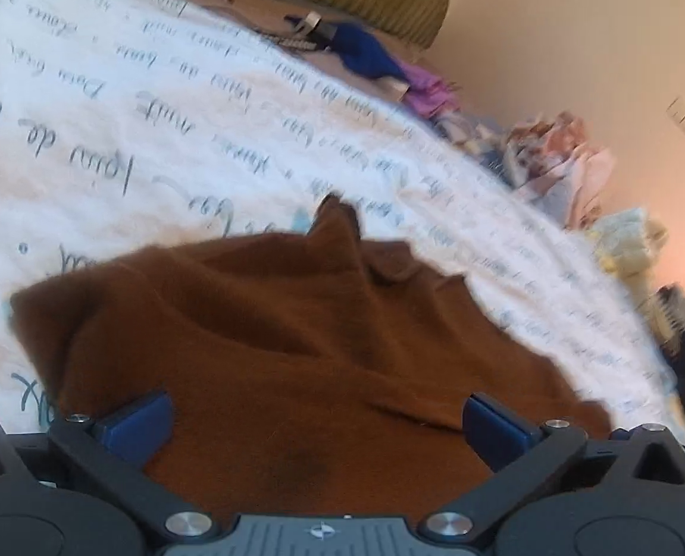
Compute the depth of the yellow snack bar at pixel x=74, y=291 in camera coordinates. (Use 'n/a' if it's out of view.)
n/a
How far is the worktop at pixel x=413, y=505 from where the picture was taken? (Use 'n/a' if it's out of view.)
n/a
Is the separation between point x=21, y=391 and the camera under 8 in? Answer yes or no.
Yes.
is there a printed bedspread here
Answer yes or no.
Yes.
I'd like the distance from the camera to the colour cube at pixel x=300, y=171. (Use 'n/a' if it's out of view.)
n/a
